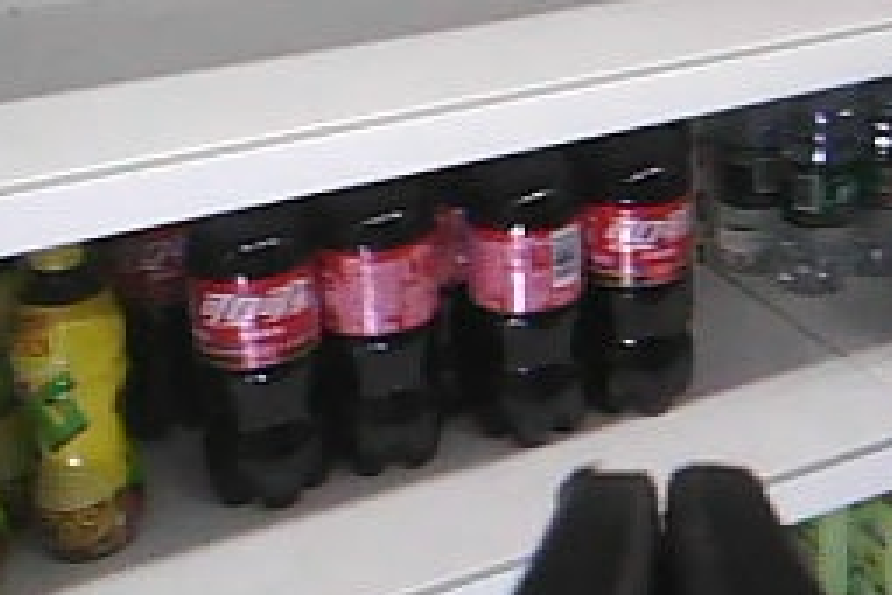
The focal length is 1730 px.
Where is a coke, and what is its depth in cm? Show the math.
Position in the image: (250, 267)
Opposite edges: (202, 362), (317, 351)
Size in pixels = √((317 - 202)² + (362 - 351)²) = 116 px
Real size ≈ 6.8 cm
Distance from the camera = focal length · real size / size in pixels = 1730 · 6.8 / 116 = 101.4 cm
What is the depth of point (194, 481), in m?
1.115
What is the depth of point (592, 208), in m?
1.137
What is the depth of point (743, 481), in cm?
11.3
